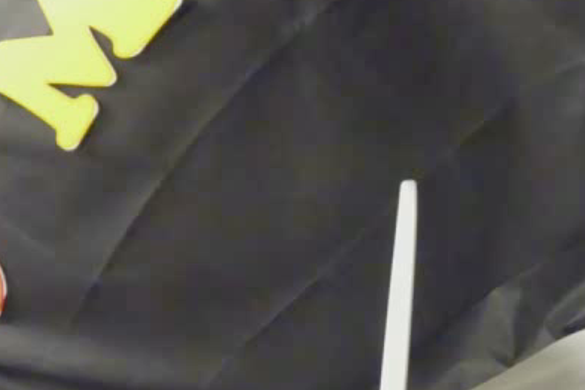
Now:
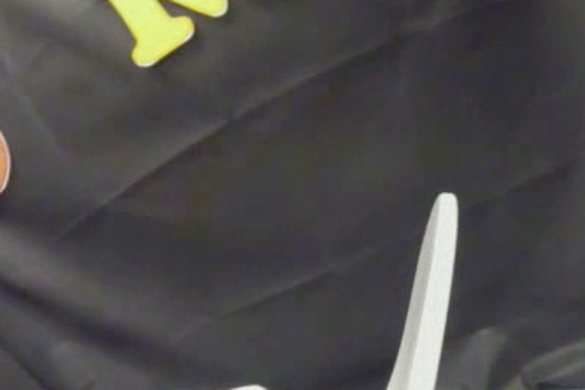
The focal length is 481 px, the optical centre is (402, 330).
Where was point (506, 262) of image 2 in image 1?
[486, 221]
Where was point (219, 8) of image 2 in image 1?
[109, 76]
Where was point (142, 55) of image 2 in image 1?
[65, 140]
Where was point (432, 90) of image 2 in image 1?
[335, 81]
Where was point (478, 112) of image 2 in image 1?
[389, 87]
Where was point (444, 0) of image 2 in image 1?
out of view
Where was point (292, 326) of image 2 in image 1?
[310, 339]
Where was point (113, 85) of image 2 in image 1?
[55, 173]
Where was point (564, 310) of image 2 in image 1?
[565, 252]
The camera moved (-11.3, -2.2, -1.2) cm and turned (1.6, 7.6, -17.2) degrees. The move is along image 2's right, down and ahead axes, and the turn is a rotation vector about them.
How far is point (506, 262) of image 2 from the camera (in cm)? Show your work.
Match in image 1: (486, 221)
Lens distortion: too large to triangulate
Depth ≈ 100.2 cm
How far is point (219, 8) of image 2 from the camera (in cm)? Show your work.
Match in image 1: (109, 76)
Lens distortion: too large to triangulate
Depth ≈ 57.5 cm
